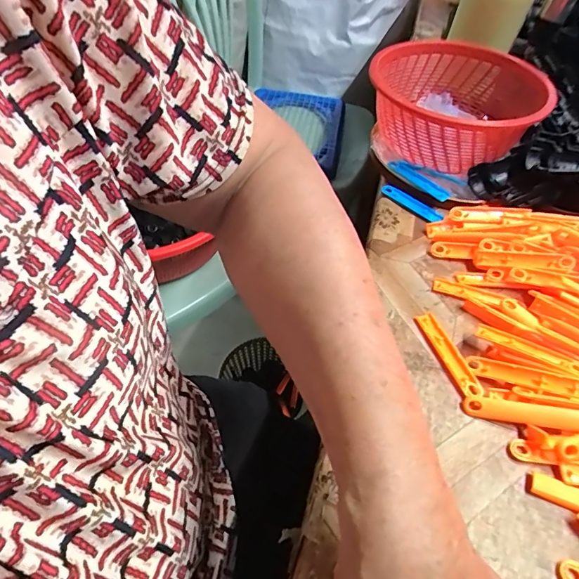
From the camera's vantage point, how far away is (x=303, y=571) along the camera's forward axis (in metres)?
0.23

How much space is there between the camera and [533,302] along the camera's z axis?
34.5 cm

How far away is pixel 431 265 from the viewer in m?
0.38

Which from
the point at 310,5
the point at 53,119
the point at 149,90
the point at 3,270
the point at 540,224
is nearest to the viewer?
the point at 3,270

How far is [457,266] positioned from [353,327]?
219 mm

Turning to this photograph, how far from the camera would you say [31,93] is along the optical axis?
0.542 ft

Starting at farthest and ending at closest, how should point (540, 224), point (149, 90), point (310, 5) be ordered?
point (310, 5) > point (540, 224) > point (149, 90)

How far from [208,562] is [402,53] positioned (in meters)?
0.52

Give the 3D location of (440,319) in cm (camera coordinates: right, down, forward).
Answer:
(12.5, 2.5, 34.7)

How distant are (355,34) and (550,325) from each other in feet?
3.06

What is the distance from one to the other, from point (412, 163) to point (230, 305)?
85.4cm

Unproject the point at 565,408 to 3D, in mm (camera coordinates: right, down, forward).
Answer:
(185, 80, 283)

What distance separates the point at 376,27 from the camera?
1.03 m

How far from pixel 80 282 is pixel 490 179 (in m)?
0.40

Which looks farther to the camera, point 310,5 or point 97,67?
point 310,5

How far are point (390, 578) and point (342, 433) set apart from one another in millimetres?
53

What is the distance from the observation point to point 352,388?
185 mm

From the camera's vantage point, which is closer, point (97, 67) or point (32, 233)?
point (32, 233)

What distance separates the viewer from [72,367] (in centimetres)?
17.4

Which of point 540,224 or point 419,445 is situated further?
point 540,224

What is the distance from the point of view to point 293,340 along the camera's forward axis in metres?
0.24

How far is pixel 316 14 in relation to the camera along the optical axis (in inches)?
40.48

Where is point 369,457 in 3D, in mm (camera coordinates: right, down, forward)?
(32, 67, 169)
